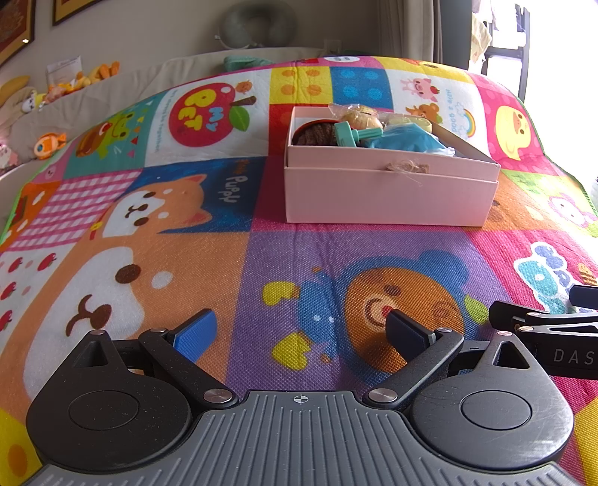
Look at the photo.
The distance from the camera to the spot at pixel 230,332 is 15 centimeters.
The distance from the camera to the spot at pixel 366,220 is 24 centimeters.
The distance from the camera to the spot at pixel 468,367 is 8 centimeters.
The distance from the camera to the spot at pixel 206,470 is 4 centimeters.
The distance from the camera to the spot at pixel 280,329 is 15 centimeters.
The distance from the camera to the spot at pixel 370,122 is 29 centimeters.
